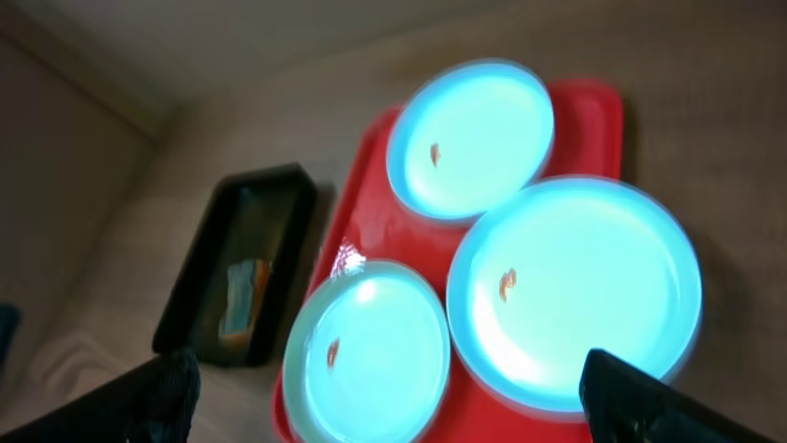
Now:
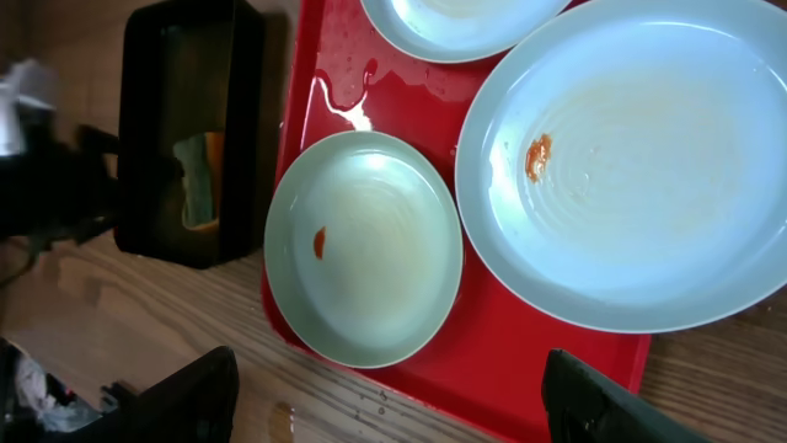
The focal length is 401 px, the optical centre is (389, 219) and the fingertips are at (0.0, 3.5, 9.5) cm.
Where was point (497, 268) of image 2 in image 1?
[475, 366]
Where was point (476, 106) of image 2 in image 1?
[463, 246]
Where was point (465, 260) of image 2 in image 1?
[451, 364]
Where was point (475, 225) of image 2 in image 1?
[460, 331]
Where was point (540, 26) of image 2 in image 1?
[504, 196]
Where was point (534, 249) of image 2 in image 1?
[503, 350]
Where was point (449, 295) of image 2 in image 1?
[436, 394]
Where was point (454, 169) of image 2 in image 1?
[446, 291]
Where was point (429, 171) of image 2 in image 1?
[429, 294]
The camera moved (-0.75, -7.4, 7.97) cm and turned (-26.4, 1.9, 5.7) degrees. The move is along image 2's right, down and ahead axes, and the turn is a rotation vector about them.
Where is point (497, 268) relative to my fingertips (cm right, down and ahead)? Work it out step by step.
Same point in image 1: (475, 366)
Lens distortion: small
Corrected for the turn = (475, 366) rotated by (26.4, -1.9, -5.7) degrees = (461, 167)
Shift in y = 167 - 268 = -101 px
Pixels from centre = 167 - 219 = -52 px
Depth = (focal length × move down - pixels from centre × move ahead) / shift = (401 × (-7.4) - (-52) × 7.97) / (-101) = (-2967.4 - (-414.44)) / (-101) = -2552.96 / (-101) = 25.3 cm
Right of the camera = (x - centre x) × depth / focal length = (497 - 389) × 25.3 / 401 = 6.8 cm
Down from the camera = (y - centre y) × depth / focal length = (268 - 219) × 25.3 / 401 = 3.1 cm
From the fingertips = (right, down, depth) - fingertips = (6.8, 3.1, 25.3) - (0.0, 3.5, 9.5) = (6.8, -0.4, 15.8) cm
Would the fingertips close on that exact spot? no
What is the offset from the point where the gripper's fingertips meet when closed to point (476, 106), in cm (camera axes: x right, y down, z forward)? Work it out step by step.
Same point in image 1: (463, 246)
Lens distortion: small
Corrected for the turn = (463, 246) rotated by (26.4, -1.9, -5.7) degrees = (447, 45)
Shift in y = 45 - 106 = -61 px
Pixels from centre = 45 - 219 = -174 px
Depth = (focal length × move down - pixels from centre × move ahead) / shift = (401 × (-7.4) - (-174) × 7.97) / (-61) = (-2967.4 - (-1386.78)) / (-61) = -1580.62 / (-61) = 25.9 cm
Right of the camera = (x - centre x) × depth / focal length = (476 - 389) × 25.9 / 401 = 5.6 cm
Down from the camera = (y - centre y) × depth / focal length = (106 - 219) × 25.9 / 401 = -7.3 cm
From the fingertips = (right, down, depth) - fingertips = (5.6, -7.3, 25.9) - (0.0, 3.5, 9.5) = (5.6, -10.8, 16.4) cm
Would the fingertips close on that exact spot? no
